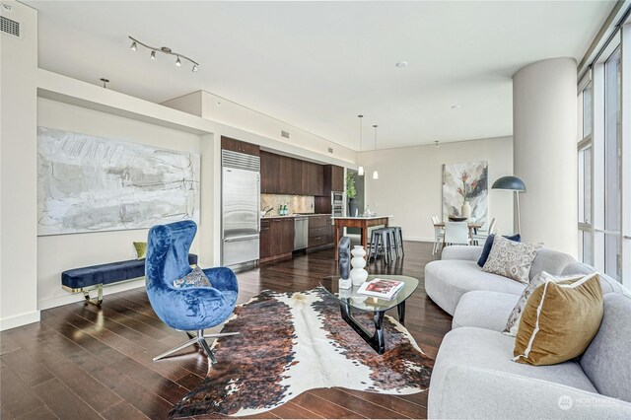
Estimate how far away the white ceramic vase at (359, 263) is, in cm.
282.8
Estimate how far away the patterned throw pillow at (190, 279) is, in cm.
248.0
